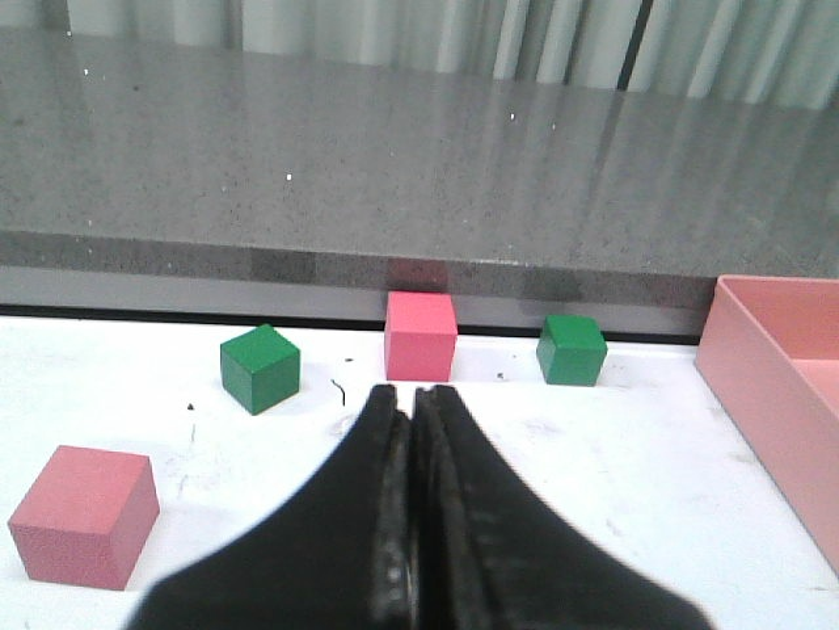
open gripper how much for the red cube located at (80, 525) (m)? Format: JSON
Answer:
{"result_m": 0.081}
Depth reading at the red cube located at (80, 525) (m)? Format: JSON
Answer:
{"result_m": 0.376}
